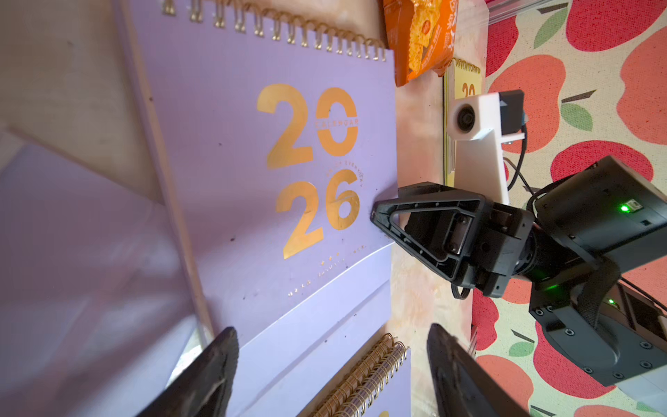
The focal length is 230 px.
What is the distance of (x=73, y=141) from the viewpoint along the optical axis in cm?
7.4

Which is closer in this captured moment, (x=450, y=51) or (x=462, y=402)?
(x=462, y=402)

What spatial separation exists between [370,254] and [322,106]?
11.3 cm

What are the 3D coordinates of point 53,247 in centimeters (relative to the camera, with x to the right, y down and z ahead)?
(-8.7, 1.3, 7.4)

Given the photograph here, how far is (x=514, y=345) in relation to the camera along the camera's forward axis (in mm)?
587

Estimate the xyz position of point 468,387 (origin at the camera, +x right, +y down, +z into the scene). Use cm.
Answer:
(4.1, 5.0, 6.8)

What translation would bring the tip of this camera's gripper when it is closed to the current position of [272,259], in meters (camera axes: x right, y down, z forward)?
(-0.031, -0.022, 0.032)

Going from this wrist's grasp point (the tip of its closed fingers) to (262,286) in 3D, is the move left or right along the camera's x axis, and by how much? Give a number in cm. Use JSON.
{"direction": "left", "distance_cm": 3.6}

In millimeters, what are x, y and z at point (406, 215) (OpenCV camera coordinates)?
(62, 9, 187)

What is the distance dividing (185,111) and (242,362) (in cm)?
11.8

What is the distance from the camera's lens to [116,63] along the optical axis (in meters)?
0.08

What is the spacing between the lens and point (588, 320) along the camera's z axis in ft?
0.55

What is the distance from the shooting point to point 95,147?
7.8 centimetres

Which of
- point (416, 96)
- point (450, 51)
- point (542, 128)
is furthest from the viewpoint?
point (542, 128)

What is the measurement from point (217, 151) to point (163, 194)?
26 millimetres

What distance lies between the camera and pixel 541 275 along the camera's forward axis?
0.18 m

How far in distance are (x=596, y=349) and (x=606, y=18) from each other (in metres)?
0.58

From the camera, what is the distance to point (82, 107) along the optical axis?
7.4cm

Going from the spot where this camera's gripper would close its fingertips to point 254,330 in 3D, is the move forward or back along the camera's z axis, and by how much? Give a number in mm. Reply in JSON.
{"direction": "forward", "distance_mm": 32}

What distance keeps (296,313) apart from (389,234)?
85 mm

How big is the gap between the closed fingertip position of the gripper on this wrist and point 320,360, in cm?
9.3

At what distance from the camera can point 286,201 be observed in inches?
4.97

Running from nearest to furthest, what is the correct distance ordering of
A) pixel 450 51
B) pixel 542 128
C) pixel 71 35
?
pixel 71 35, pixel 450 51, pixel 542 128

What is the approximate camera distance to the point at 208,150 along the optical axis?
9.7 cm

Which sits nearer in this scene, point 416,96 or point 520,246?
point 520,246

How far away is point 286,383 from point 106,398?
90 millimetres

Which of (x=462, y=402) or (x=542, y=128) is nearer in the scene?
(x=462, y=402)
